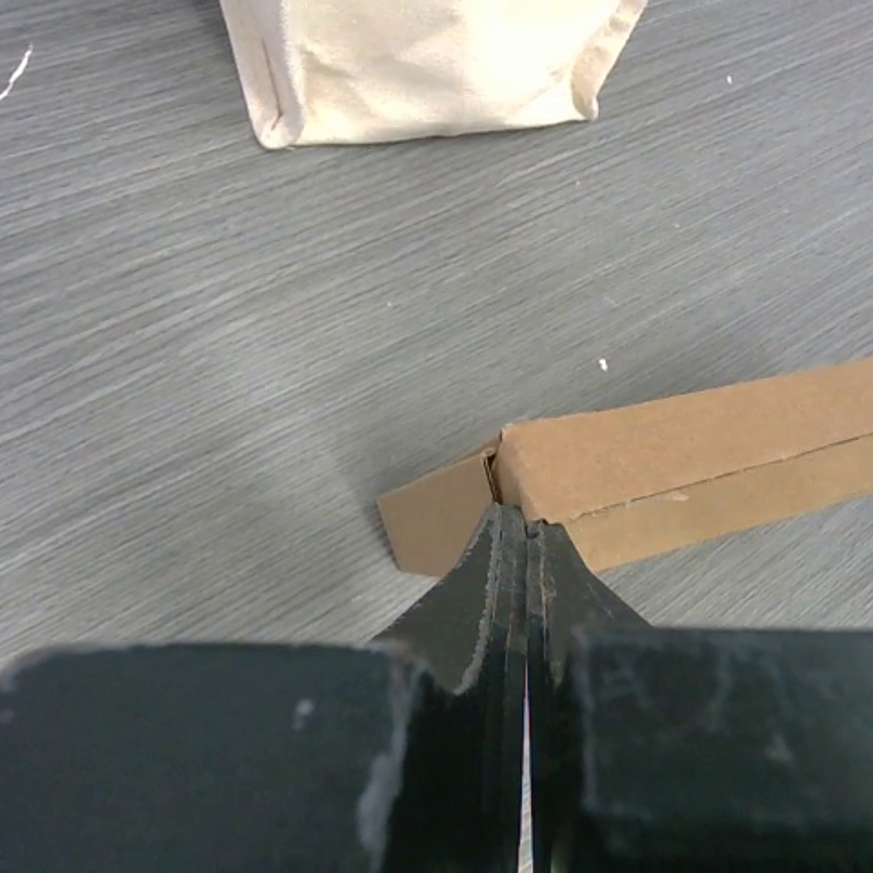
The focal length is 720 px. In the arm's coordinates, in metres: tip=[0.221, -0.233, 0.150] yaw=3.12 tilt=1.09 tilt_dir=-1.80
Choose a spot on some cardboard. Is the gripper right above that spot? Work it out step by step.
Cardboard: pixel (666, 473)
Spot straight below the gripper: (434, 539)
Offset right in the image ≈ 0.028 m
Offset up in the image ≈ 0.012 m
Image right, in the arm's axes = (cos(yaw), sin(yaw)) = (cos(3.12), sin(3.12)) = (-1.000, 0.022)
Image up, in the arm's axes = (-sin(yaw), cos(yaw)) = (-0.022, -1.000)
Move = offset right × image right + offset up × image up = 0.028 × (-1.000, 0.022) + 0.012 × (-0.022, -1.000) = (-0.028, -0.011) m
New position = tip + move = (0.221, -0.233) + (-0.028, -0.011) = (0.193, -0.244) m
Length of the move = √((-0.028)² + (-0.011)²) = 0.030 m
Lined up (within 0.02 m)? 0.030 ≥ 0.02, so no
